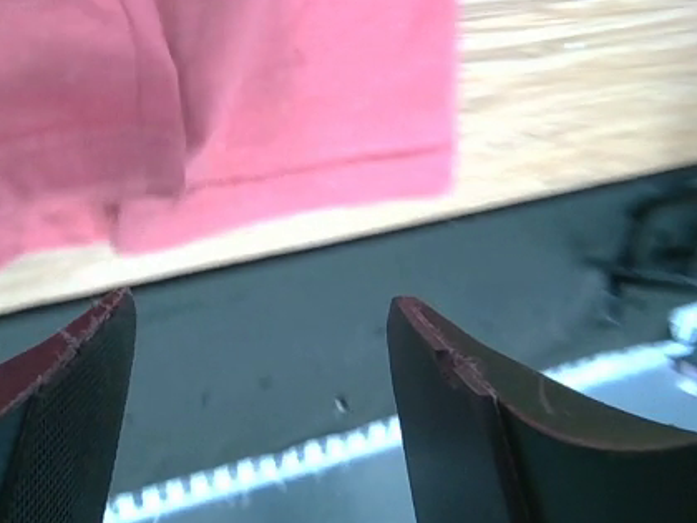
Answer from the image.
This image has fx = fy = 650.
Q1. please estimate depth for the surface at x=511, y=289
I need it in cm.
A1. 29.3 centimetres

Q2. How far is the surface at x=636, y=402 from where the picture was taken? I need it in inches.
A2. 15.6 inches

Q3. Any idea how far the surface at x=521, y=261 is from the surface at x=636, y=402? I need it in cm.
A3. 16.5 centimetres

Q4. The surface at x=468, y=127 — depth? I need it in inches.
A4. 9.3 inches

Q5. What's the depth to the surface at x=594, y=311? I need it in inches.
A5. 12.9 inches

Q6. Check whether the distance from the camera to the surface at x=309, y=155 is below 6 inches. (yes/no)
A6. No

